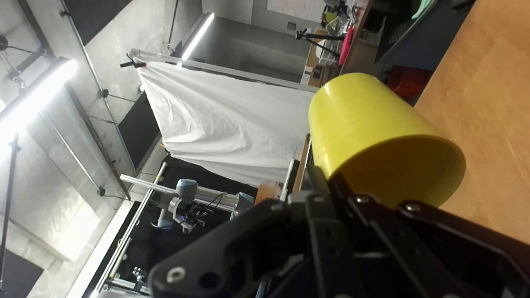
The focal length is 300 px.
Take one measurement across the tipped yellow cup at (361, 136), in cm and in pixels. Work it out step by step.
True size ≈ 10.2 cm
Edges: (313, 97), (444, 202)
Size in pixels = √((444 - 313)² + (202 - 97)²) = 168 px
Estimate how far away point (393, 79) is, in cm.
291.4
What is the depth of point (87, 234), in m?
5.288
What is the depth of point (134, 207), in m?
6.107
